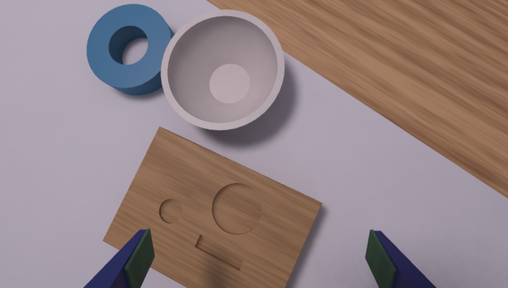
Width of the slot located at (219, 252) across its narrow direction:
1 centimeter
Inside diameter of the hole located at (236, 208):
3 centimeters
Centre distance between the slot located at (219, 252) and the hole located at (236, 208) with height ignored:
3 centimeters
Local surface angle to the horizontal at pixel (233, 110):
44 deg
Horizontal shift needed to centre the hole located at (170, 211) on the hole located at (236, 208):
5 centimeters
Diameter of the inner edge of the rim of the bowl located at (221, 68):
8 centimeters
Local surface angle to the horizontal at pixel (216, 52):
44 deg
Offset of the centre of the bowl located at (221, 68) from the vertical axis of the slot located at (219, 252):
12 centimeters
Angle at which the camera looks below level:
81 deg
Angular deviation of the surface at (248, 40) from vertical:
37 deg
